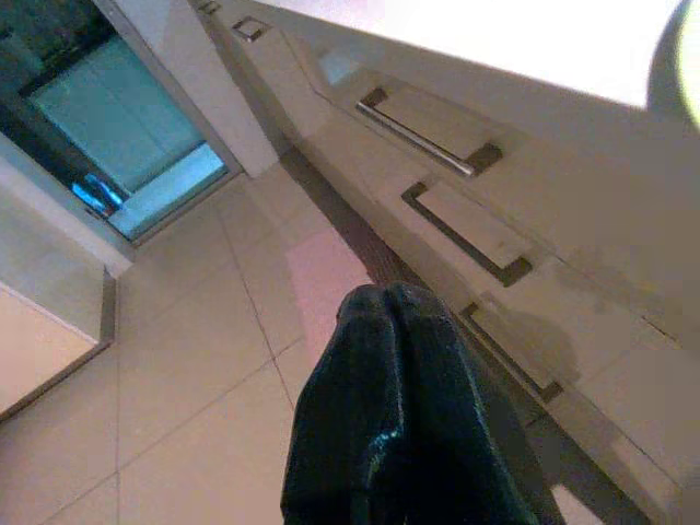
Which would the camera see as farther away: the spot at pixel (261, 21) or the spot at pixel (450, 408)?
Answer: the spot at pixel (261, 21)
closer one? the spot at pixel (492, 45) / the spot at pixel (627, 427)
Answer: the spot at pixel (492, 45)
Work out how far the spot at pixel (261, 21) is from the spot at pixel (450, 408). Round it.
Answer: 31 in
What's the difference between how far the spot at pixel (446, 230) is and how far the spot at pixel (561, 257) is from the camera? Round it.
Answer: 6 in
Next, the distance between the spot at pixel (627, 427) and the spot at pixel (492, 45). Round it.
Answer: 19 in
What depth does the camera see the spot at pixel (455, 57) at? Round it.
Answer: 10 in
